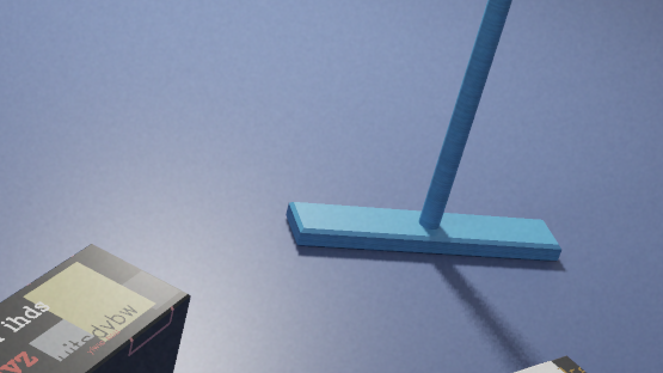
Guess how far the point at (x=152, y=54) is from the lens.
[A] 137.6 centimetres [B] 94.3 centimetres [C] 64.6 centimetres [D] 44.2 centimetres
B
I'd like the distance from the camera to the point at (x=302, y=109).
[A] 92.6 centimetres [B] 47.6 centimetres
A
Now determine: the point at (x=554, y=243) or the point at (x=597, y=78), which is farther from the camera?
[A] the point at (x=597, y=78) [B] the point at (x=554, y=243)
A
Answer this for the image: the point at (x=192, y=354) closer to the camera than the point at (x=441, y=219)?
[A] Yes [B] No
A
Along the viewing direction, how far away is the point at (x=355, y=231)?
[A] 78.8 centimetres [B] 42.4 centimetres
A
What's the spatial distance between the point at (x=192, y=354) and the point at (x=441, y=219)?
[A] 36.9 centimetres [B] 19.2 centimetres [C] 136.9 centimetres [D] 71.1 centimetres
B
